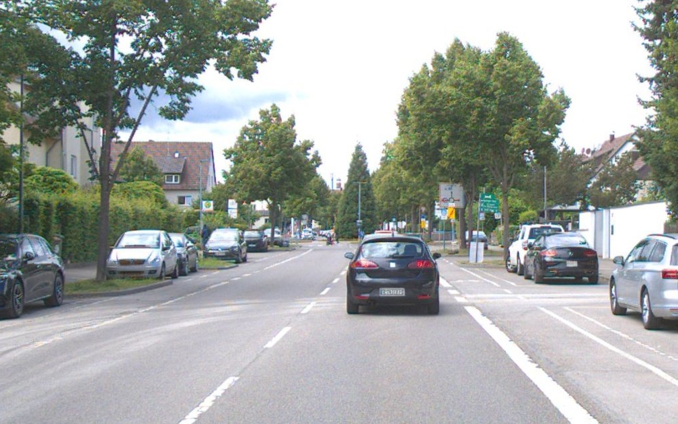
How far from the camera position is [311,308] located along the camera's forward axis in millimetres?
21550

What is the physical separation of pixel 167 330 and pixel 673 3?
26191 mm

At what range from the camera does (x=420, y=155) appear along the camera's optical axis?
209ft

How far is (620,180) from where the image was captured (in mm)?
58762

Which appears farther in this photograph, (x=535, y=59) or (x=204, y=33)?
(x=535, y=59)

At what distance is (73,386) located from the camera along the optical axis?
11.1 meters

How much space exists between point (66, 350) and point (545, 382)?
6.81 meters

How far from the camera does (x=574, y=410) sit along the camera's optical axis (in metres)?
9.30

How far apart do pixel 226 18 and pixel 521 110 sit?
67.0 feet

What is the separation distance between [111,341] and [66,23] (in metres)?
17.2

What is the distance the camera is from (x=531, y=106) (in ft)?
149

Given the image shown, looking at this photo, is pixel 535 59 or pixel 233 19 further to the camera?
pixel 535 59

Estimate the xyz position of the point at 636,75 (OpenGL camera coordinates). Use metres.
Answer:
(11.29, 4.95, -40.55)

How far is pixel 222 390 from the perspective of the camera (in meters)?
10.7

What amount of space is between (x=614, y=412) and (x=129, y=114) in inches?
908

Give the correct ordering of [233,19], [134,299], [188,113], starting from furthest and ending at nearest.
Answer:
[188,113], [233,19], [134,299]

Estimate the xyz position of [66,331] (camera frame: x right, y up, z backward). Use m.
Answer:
(-4.32, -1.82, -17.71)

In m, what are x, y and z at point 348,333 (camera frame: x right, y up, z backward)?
(0.14, -1.74, -16.40)

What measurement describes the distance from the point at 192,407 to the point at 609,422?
11.8ft

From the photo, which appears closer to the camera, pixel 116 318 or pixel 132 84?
pixel 116 318

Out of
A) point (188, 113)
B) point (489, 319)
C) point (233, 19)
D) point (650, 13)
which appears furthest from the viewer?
point (650, 13)

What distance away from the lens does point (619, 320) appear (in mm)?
18397

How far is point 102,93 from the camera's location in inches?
1212
